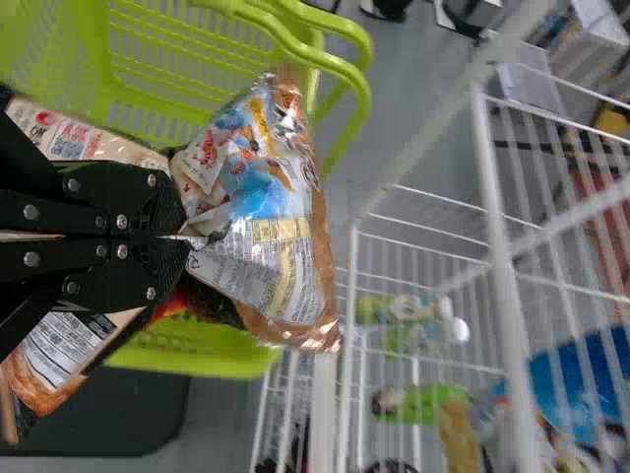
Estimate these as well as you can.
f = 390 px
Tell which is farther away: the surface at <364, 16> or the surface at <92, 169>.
the surface at <364, 16>
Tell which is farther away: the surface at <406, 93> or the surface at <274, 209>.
the surface at <406, 93>
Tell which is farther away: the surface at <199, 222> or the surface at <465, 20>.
the surface at <465, 20>
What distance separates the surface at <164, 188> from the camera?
roughly 0.149 m
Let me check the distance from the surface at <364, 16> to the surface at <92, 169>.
roughly 2.253 m
